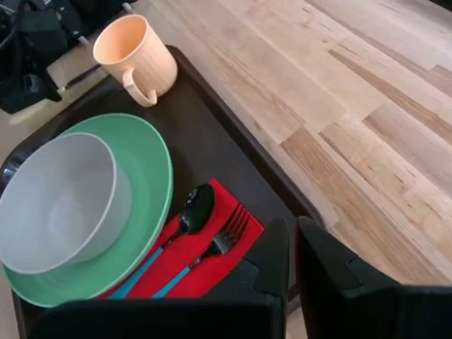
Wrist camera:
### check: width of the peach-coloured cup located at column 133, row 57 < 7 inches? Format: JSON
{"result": true}

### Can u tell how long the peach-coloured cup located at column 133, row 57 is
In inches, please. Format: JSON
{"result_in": 4.5}

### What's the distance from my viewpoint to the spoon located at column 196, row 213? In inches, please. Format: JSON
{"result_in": 13.8}

